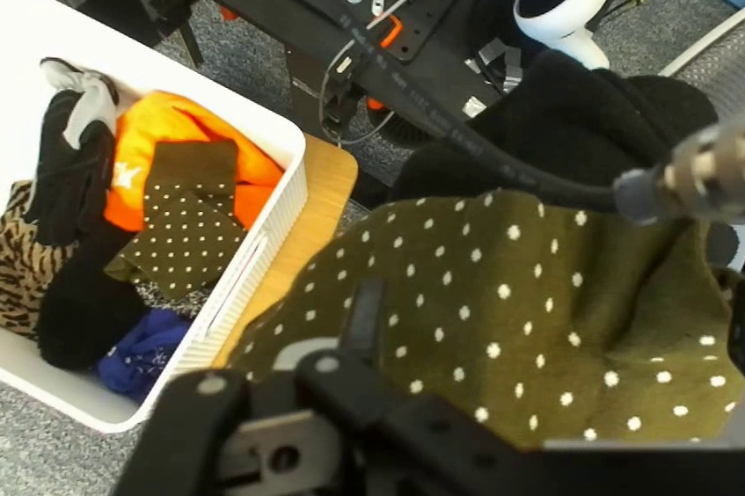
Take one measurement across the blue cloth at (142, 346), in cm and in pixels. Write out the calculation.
Actual size ≈ 9.0 cm
Endpoints: (114, 392), (167, 309)
Size in the image = sqrt((167 - 114)^2 + (392 - 309)^2) = 98 px
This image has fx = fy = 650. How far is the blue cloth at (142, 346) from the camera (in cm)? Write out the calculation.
Depth = focal length * actual size / size in the image = 650 * 9.0 / 98 = 59.7 cm
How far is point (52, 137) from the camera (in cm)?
67.0
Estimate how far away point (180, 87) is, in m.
0.63
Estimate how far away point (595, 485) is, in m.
0.08
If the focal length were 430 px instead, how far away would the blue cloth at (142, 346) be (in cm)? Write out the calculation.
Depth = focal length * actual size / size in the image = 430 * 9.0 / 98 = 39.5 cm
